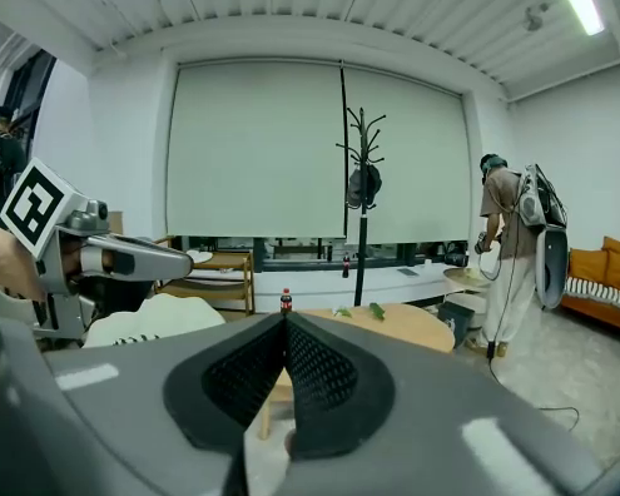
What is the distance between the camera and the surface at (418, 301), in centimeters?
Maybe 188.7 cm.
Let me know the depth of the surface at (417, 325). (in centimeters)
Roughly 92.7 cm.
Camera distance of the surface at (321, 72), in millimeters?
Its depth is about 1424 mm.
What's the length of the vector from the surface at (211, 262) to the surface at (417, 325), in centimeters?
125.7 cm
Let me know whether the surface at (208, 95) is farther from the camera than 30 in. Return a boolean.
true
